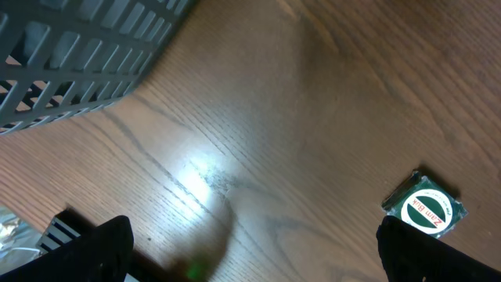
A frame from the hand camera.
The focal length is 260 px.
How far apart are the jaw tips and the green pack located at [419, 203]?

277 millimetres

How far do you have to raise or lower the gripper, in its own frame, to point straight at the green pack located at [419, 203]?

down by 119 millimetres

